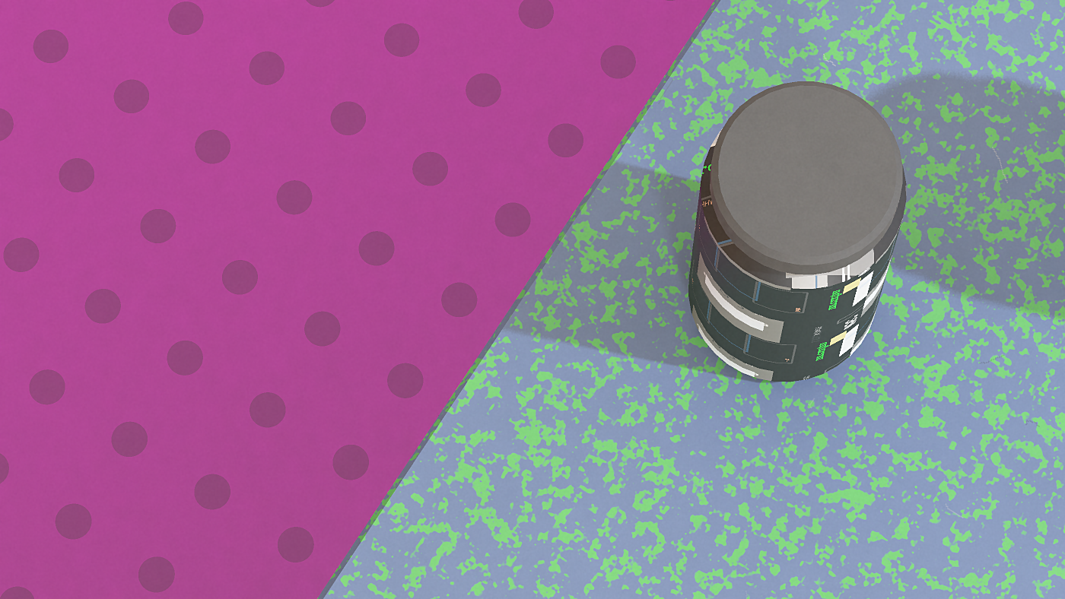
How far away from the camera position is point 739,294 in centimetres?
132.3

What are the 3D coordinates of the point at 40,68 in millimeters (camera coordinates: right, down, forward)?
(-234, -110, 2073)

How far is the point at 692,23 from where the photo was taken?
2077 mm

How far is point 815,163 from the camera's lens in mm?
1283

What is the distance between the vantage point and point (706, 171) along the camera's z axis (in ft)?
4.27

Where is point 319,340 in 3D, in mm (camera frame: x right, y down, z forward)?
(-99, 19, 2038)

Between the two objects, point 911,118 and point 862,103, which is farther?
point 911,118

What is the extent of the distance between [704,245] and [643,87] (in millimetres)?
750

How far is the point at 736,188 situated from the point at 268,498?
2.528 ft

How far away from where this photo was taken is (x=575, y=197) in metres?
2.06

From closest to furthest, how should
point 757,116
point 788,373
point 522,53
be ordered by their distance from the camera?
point 757,116
point 788,373
point 522,53

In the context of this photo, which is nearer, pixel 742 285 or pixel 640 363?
pixel 742 285

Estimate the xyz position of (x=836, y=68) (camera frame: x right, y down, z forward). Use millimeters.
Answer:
(100, -76, 1440)

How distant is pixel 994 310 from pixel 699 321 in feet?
0.32

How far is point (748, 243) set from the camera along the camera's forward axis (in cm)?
127.8

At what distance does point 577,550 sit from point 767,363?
0.283 ft

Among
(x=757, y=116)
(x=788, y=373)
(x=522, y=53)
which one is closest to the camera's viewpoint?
(x=757, y=116)

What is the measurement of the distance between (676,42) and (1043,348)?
0.68 meters

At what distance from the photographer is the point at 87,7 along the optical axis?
6.825 ft

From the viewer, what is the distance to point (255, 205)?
205.5 cm

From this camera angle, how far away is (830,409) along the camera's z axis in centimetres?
141.0

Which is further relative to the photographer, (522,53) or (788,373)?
(522,53)

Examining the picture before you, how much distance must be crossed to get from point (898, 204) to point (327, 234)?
781 mm
